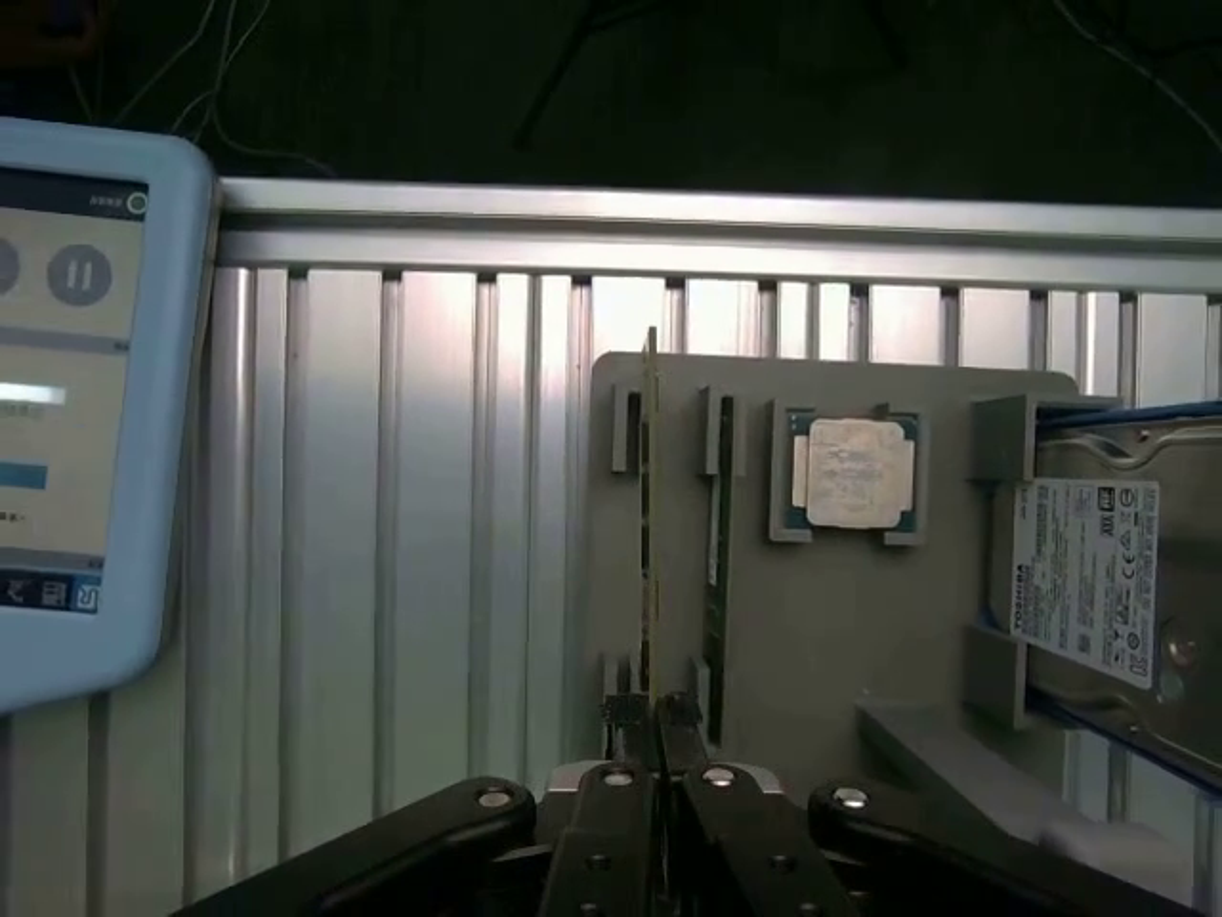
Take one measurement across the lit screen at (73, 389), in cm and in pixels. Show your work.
Actual size ≈ 16.4 cm
Endpoints: (73, 176), (73, 610)
Size in the image = 610 - 176 = 434 px
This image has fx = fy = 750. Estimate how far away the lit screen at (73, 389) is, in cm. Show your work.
Depth = focal length × actual size / size in the image = 750 × 16.4 / 434 = 28.3 cm
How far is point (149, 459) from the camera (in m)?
0.280
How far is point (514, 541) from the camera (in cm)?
31.7
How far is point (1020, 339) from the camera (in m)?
0.324
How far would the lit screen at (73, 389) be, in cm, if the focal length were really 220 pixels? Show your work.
Depth = focal length × actual size / size in the image = 220 × 16.4 / 434 = 8.3 cm
